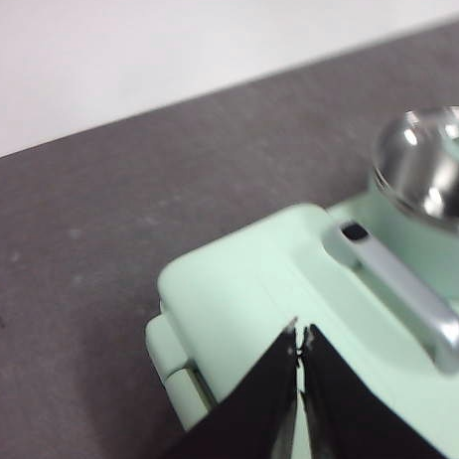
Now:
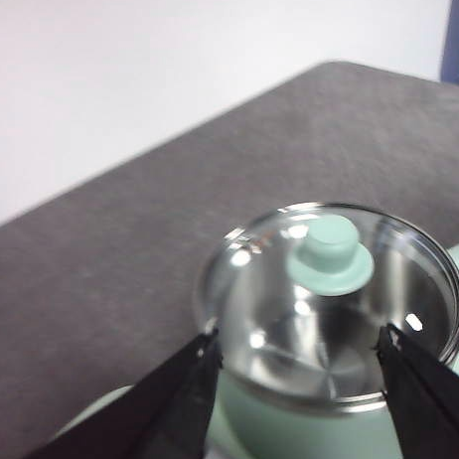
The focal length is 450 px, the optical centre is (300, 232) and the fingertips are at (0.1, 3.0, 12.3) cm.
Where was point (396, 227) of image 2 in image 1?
out of view
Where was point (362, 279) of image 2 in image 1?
out of view
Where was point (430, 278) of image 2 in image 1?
out of view
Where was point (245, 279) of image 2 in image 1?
[408, 157]
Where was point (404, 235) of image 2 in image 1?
out of view
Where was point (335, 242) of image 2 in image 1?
out of view
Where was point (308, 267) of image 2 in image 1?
out of view
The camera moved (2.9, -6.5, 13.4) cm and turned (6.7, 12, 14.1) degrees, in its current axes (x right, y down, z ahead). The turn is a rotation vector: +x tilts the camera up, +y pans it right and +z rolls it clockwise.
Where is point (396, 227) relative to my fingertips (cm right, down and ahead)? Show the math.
Match in image 1: out of view, so can't triangulate
Depth by eye ≈ 30.6 cm
Right of the camera = (x − centre x) × depth ÷ focal length = (396 − 300) × 30.6 ÷ 450 = 6.5 cm
Down from the camera = (y − centre y) × depth ÷ focal length = (227 − 232) × 30.6 ÷ 450 = -0.3 cm
From the fingertips = (right, down, depth) − fingertips = (6.5, -0.3, 30.6) − (0.1, 3.0, 12.3) = (6.4, -3.3, 18.3) cm
Is that point where the fingertips would close? no
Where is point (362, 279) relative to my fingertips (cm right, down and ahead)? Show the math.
Match in image 1: out of view, so can't triangulate
Depth by eye ≈ 25.1 cm
Right of the camera = (x − centre x) × depth ÷ focal length = (362 − 300) × 25.1 ÷ 450 = 3.5 cm
Down from the camera = (y − centre y) × depth ÷ focal length = (279 − 232) × 25.1 ÷ 450 = 2.6 cm
From the fingertips = (right, down, depth) − fingertips = (3.5, 2.6, 25.1) − (0.1, 3.0, 12.3) = (3.4, -0.4, 12.8) cm
Is that point where the fingertips would close? no
